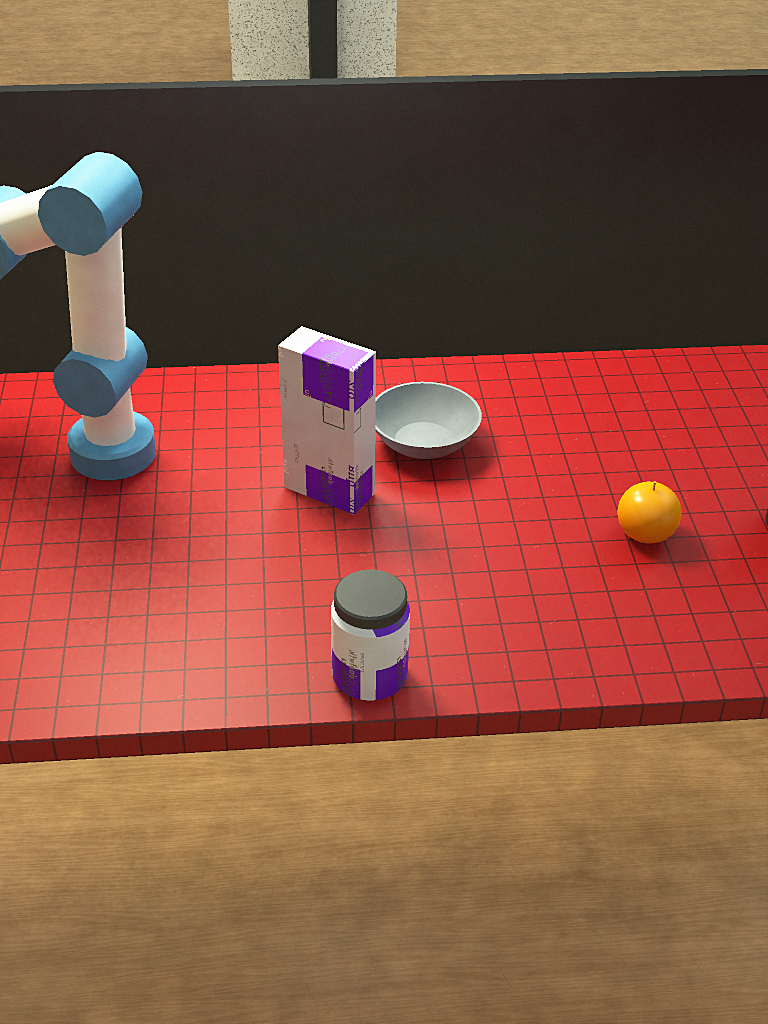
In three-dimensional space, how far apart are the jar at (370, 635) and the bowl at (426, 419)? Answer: It's about 0.44 meters.
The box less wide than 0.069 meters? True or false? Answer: False.
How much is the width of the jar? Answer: Around 0.07 meters, I'd say.
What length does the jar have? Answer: around 0.12 meters
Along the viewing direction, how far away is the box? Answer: That's 1.33 meters.
